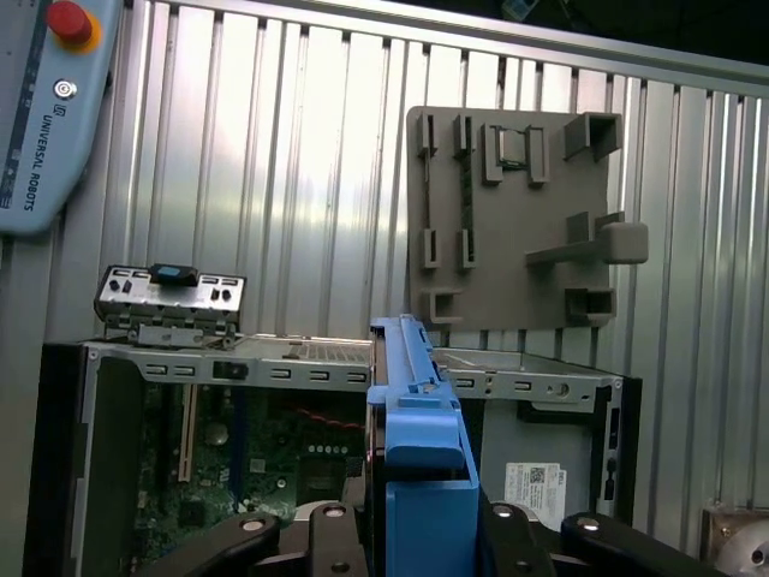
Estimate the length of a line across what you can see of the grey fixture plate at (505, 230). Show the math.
Actual size ≈ 21.8 cm
Edge pixels: (526, 328), (528, 110)
Apparent size = √((528 - 526)² + (328 - 110)²) = 218 px
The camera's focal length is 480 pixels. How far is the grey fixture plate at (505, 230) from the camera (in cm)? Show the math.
Depth = focal length × actual size / apparent size = 480 × 21.8 / 218 = 48.0 cm
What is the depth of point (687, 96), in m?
0.511
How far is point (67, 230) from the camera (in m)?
0.418
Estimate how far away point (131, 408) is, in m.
0.367
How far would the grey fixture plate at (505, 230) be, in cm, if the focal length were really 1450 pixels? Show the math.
Depth = focal length × actual size / apparent size = 1450 × 21.8 / 218 = 145.0 cm
